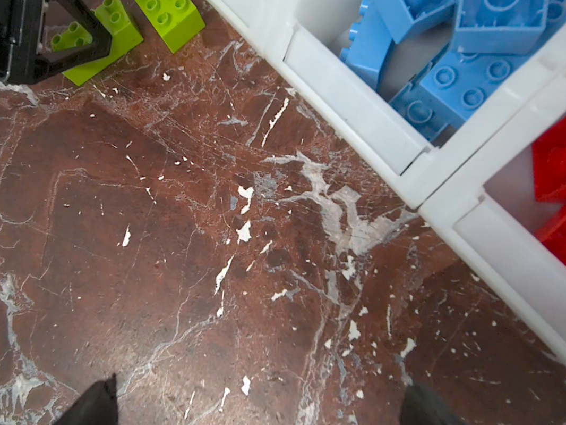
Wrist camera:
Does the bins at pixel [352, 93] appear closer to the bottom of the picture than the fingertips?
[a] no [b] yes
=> a
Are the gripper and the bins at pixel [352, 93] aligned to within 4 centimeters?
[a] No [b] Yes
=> a
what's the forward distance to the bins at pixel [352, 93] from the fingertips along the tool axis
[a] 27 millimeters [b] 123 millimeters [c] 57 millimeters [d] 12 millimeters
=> b
